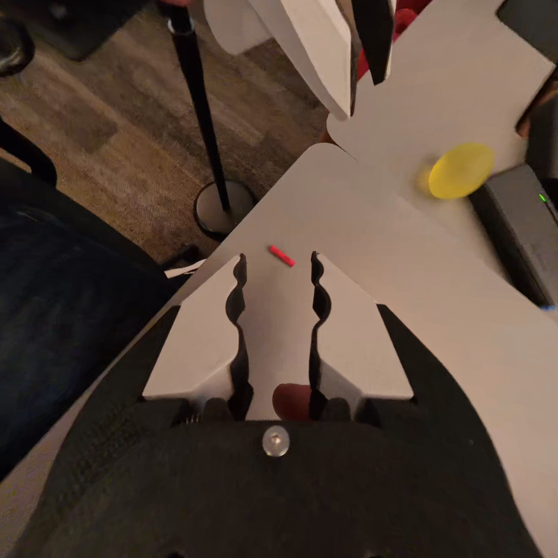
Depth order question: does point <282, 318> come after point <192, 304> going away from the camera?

yes

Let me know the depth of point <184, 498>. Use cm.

4.2cm

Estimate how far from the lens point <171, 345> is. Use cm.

7.5cm

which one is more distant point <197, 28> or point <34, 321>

point <197, 28>

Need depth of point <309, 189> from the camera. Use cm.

20.2cm

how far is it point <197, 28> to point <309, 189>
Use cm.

133.8cm

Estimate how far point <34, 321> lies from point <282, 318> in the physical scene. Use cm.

19.7cm

